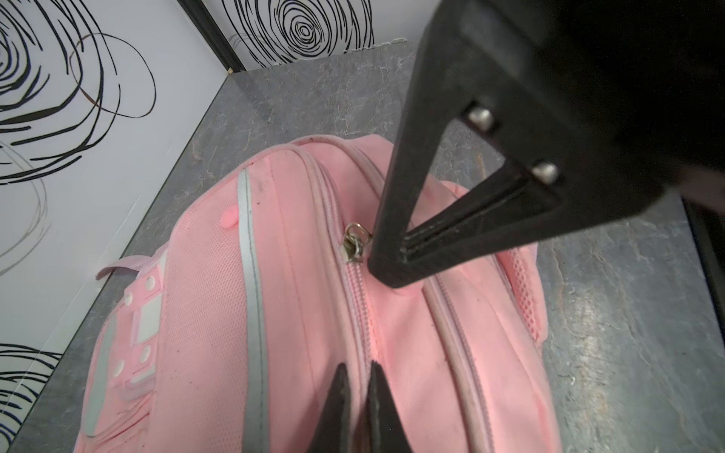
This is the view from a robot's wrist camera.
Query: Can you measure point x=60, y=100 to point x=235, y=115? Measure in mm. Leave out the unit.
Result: 237
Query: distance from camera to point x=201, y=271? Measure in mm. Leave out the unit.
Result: 168
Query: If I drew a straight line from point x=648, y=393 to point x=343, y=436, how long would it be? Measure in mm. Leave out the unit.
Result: 254
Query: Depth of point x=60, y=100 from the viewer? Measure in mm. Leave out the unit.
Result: 377
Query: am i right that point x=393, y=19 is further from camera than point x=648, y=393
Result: Yes
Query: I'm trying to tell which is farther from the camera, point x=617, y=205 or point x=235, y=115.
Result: point x=235, y=115
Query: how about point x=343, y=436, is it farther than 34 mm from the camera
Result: Yes
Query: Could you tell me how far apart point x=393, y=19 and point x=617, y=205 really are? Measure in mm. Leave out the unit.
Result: 548
